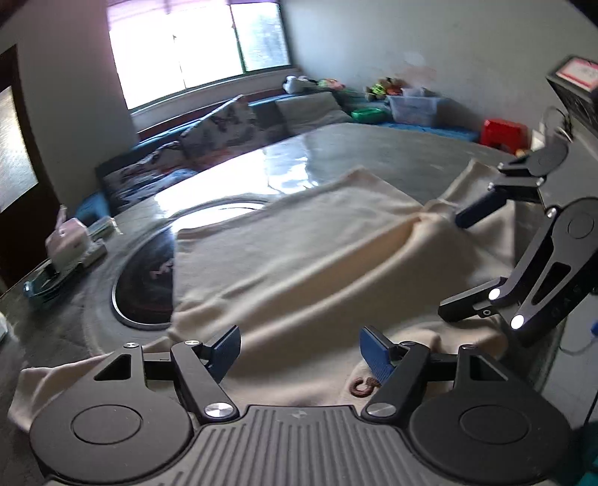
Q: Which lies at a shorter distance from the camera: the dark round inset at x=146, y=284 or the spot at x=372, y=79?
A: dark round inset at x=146, y=284
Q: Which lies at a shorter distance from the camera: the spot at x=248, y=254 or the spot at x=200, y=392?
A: spot at x=200, y=392
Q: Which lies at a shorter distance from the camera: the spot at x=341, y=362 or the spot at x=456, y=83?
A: spot at x=341, y=362
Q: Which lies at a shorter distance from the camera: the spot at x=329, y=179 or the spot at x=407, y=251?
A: spot at x=407, y=251
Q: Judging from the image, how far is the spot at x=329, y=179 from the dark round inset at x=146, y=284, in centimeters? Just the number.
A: 30.3
